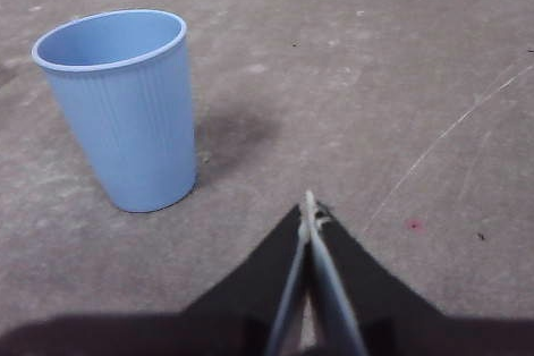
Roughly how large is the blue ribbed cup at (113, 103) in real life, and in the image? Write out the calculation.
True size ≈ 12.2 cm
Opposite edges: (106, 13), (122, 208)
Size in pixels = sqrt((122 - 106)^2 + (208 - 13)^2) = 196 px
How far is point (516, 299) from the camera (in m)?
0.25
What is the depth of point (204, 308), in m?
0.08
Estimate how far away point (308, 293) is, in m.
0.12
